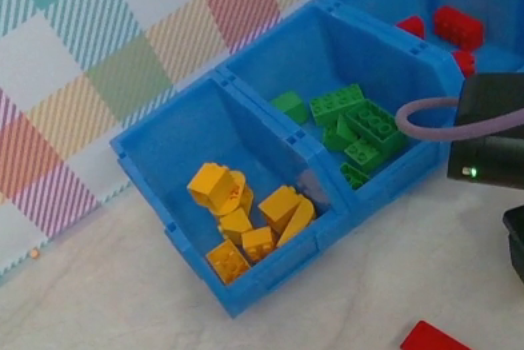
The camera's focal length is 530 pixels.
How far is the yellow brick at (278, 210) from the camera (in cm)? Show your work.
True size: about 4.4 cm
Edge pixels: (266, 221), (298, 195)
Size in pixels = sqrt((298 - 266)^2 + (221 - 195)^2) = 41 px
Depth = focal length * true size / size in pixels = 530 * 4.4 / 41 = 56.9 cm
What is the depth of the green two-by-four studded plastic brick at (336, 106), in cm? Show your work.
True size: about 6.2 cm
Edge pixels: (312, 116), (362, 97)
Size in pixels = sqrt((362 - 312)^2 + (116 - 97)^2) = 53 px
Depth = focal length * true size / size in pixels = 530 * 6.2 / 53 = 62.0 cm
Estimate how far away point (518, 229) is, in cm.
37.9
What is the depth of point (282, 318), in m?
0.52
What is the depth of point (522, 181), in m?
0.31
